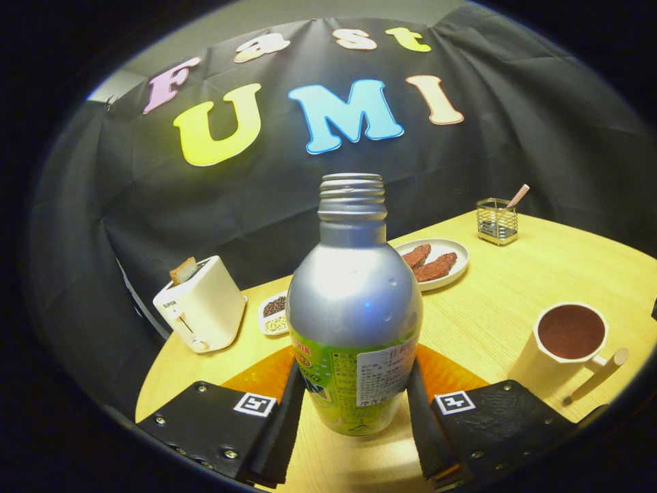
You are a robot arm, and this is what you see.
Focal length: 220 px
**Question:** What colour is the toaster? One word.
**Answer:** White

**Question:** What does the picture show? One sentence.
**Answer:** A gripper holds a silver bottle with a green label over a light wooden table set with a toaster, plates of food and a mug, in front of a black cloth with colourful letters spelling "Fast UMI".

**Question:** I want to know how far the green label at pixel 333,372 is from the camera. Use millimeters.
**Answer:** About 82 mm

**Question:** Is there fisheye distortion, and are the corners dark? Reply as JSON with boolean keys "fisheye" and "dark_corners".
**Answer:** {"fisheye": true, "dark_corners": true}

